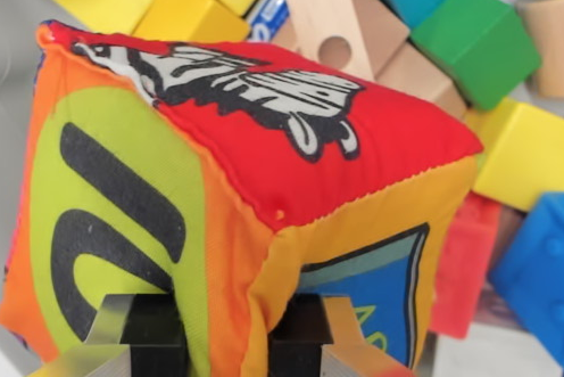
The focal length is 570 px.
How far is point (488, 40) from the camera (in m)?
0.247
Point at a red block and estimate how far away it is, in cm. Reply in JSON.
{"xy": [466, 250], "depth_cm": 24.9}
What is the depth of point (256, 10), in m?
0.269
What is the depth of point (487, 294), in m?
0.302
